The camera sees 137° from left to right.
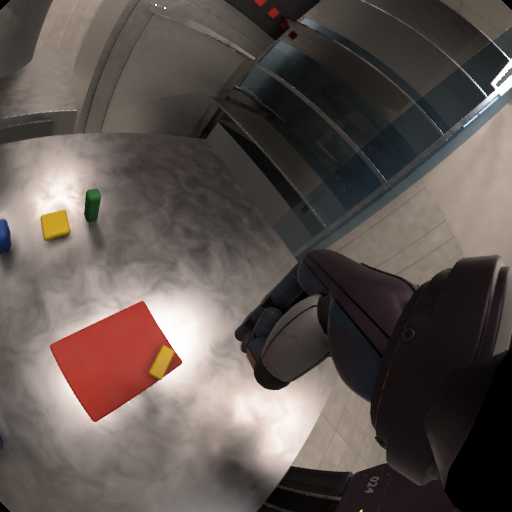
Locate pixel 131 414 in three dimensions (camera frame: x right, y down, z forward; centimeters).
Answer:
(-18.6, 23.7, 21.9)

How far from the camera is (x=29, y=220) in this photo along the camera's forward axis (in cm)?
23.4

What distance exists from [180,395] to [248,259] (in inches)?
14.96

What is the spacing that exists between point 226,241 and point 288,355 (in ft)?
1.636

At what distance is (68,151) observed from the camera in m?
0.348

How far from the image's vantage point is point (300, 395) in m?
0.431

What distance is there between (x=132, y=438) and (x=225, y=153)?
2317 millimetres

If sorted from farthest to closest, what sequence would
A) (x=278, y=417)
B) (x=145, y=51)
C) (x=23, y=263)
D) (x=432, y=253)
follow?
(x=432, y=253), (x=145, y=51), (x=278, y=417), (x=23, y=263)

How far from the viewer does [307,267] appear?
0.103 m

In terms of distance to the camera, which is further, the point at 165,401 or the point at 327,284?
the point at 165,401

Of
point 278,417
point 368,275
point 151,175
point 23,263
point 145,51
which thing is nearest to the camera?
point 368,275

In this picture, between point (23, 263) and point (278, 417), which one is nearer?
point (23, 263)

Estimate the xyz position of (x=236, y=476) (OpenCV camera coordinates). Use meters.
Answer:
(-0.035, 0.398, 0.237)

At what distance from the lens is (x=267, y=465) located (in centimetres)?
27.9

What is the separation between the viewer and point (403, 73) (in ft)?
3.596

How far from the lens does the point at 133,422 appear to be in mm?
213

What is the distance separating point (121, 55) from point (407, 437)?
1647mm

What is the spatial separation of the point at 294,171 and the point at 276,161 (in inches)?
8.14

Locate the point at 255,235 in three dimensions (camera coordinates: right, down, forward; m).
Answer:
(-0.002, -0.063, 0.656)

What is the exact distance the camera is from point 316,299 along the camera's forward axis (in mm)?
78

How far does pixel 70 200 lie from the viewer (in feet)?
1.033

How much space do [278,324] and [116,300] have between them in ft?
1.095

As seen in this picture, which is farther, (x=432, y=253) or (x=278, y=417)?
(x=432, y=253)
